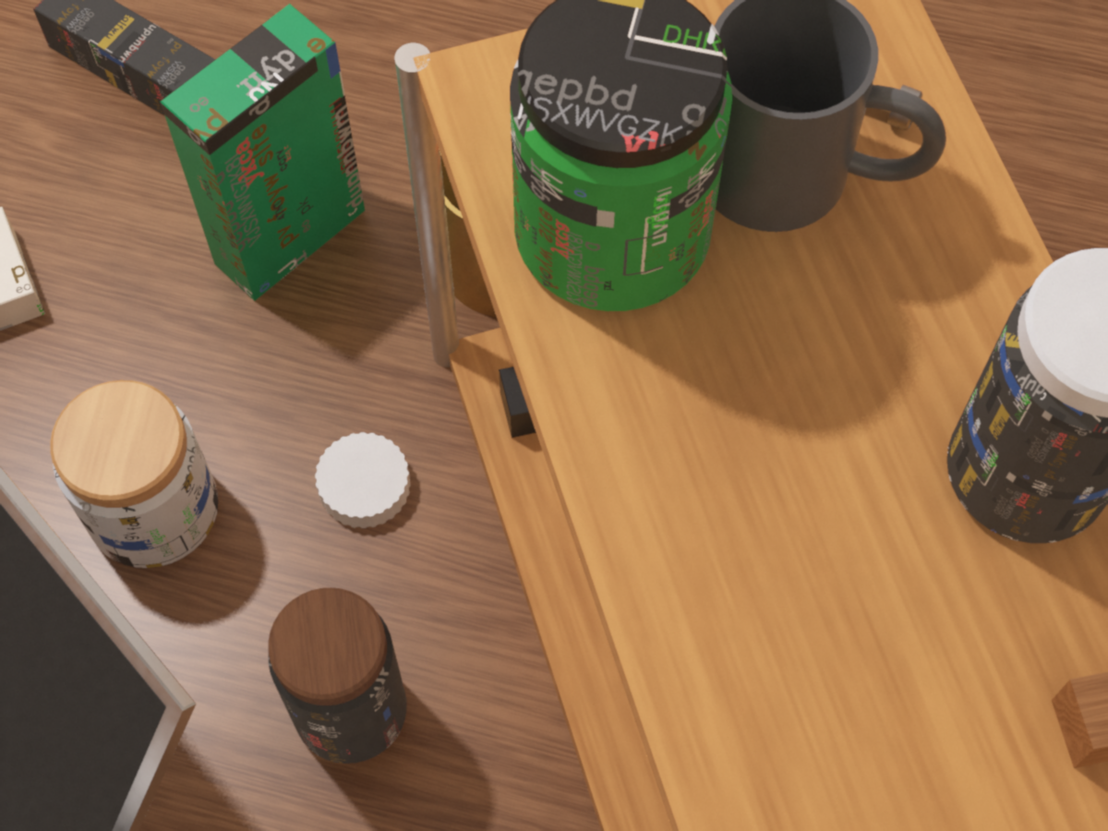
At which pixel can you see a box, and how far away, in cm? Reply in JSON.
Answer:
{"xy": [268, 150], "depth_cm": 101.3}

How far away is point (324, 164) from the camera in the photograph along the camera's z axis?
3.514ft

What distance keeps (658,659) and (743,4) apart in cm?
27.6

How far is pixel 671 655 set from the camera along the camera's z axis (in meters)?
0.70

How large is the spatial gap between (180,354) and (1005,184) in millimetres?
538

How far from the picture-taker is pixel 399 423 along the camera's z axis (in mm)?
1082

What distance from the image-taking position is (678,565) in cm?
72.0

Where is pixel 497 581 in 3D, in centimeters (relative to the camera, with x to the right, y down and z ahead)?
(-3.4, 9.8, 103.7)

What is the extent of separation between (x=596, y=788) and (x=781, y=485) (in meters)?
0.30

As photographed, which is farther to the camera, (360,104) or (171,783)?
(360,104)

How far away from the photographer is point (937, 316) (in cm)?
77.1

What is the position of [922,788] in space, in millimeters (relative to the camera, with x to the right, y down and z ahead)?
(143, 145, 680)

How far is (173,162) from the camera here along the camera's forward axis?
1166 mm

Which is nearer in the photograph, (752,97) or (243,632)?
(752,97)

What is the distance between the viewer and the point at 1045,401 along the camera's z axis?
2.054 feet

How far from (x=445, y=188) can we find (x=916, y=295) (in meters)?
0.39

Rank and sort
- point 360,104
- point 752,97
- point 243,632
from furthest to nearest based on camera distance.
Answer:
point 360,104 → point 243,632 → point 752,97

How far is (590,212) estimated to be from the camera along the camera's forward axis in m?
0.70

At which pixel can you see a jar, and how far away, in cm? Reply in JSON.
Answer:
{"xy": [337, 675], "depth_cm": 88.4}
